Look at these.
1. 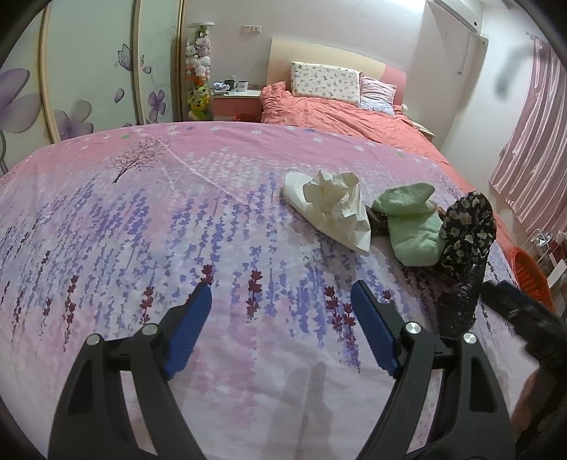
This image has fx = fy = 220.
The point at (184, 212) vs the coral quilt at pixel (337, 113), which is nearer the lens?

point at (184, 212)

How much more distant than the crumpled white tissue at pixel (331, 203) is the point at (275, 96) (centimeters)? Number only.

126.7

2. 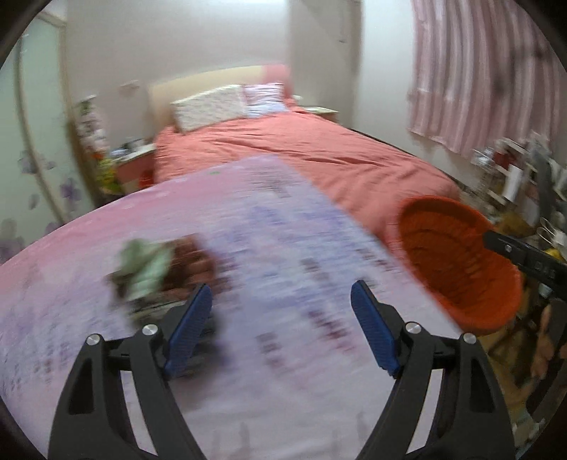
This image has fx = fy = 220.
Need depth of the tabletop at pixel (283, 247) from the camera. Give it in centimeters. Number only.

24.4

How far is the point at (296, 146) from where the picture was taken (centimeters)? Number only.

124.4

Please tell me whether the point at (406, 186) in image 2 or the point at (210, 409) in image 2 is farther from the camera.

point at (406, 186) in image 2

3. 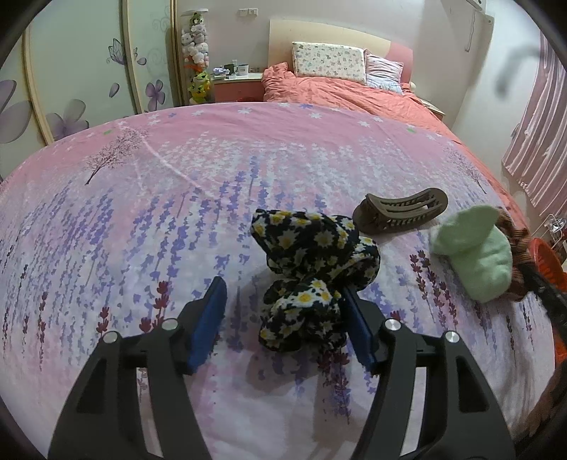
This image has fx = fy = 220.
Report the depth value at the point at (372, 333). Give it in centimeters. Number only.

7.0

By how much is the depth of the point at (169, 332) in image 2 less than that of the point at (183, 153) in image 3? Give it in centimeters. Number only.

14.4

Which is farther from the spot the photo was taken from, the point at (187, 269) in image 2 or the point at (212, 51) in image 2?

point at (212, 51) in image 2

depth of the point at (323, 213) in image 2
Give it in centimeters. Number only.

28.9

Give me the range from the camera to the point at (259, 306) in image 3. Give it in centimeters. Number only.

11.9

